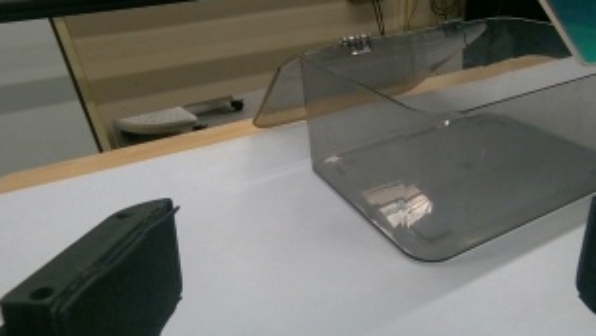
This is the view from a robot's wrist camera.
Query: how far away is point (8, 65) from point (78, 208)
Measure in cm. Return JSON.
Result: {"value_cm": 106.1}
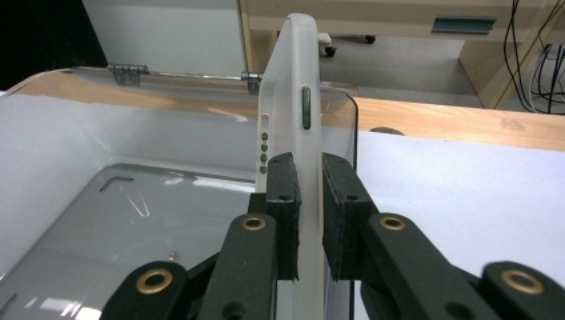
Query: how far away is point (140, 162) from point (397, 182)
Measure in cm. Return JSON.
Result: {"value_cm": 24.3}
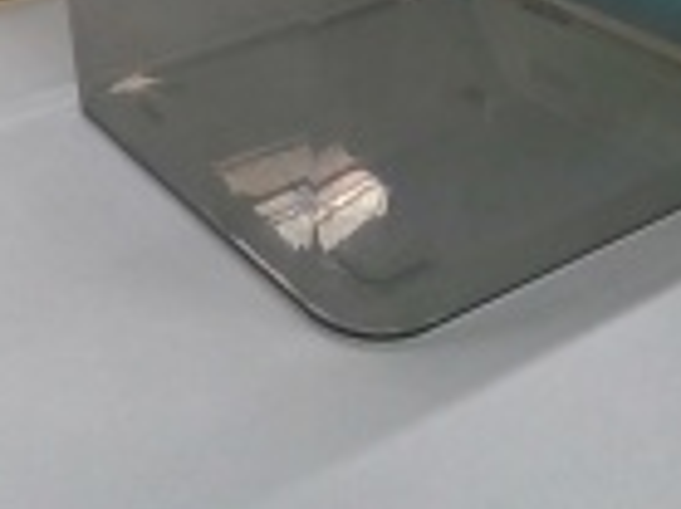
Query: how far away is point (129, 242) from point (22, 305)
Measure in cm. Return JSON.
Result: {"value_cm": 3.8}
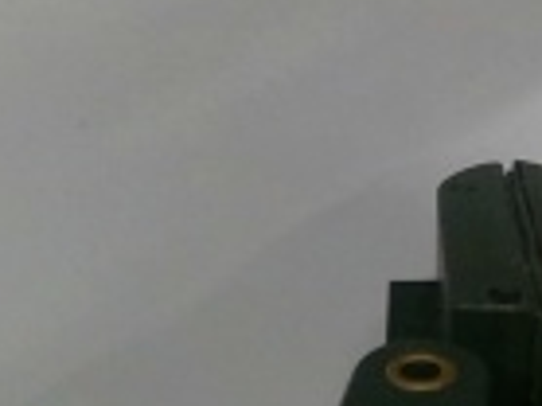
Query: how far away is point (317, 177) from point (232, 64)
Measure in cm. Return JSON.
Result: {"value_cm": 2.4}
